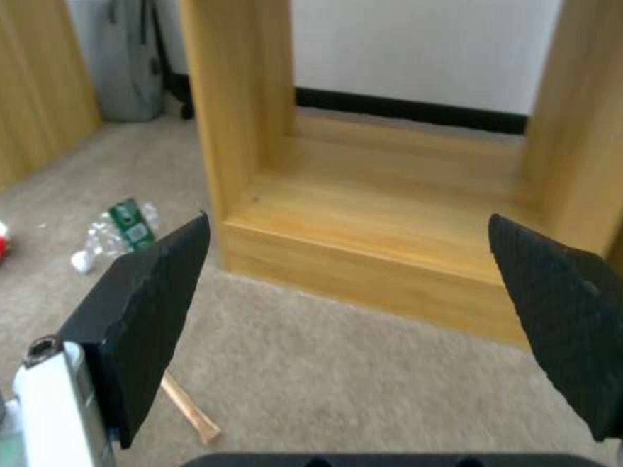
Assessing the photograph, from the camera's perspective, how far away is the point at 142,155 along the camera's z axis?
0.980 m

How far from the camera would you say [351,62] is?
1053mm

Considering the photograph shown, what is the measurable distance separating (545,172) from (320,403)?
49.4 centimetres

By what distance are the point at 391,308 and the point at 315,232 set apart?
0.159 meters

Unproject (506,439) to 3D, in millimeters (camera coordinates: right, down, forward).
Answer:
(255, 202, 437)

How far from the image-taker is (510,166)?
703 millimetres

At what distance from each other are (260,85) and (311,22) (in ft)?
1.452

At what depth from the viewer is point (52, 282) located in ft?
2.177

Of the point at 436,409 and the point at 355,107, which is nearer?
the point at 436,409

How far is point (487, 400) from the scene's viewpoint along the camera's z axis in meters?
0.473

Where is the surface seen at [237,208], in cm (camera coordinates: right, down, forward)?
(-13.4, -3.4, 63.2)

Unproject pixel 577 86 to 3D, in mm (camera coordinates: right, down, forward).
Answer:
(409, -170, 504)

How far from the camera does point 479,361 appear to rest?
0.512 metres

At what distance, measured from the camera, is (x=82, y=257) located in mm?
661

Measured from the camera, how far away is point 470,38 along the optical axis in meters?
0.927

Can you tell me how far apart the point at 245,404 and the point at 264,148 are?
410 mm

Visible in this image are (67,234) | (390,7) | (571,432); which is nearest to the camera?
(571,432)

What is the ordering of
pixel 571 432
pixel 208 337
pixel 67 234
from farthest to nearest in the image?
pixel 67 234, pixel 208 337, pixel 571 432

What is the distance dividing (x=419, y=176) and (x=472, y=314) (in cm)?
24.4

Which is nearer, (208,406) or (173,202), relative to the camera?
(208,406)

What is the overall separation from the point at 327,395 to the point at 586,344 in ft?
1.450

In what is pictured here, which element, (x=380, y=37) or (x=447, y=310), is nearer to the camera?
(x=447, y=310)

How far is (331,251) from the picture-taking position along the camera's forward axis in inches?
22.05
